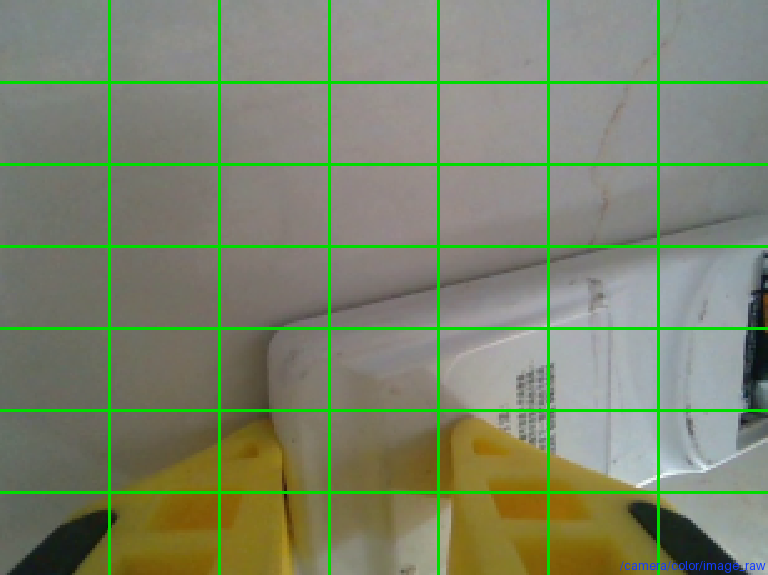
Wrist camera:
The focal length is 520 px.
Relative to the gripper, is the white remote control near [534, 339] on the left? no
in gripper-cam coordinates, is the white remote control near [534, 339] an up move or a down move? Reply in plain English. Shift up, then it points at the white remote control near [534, 339].
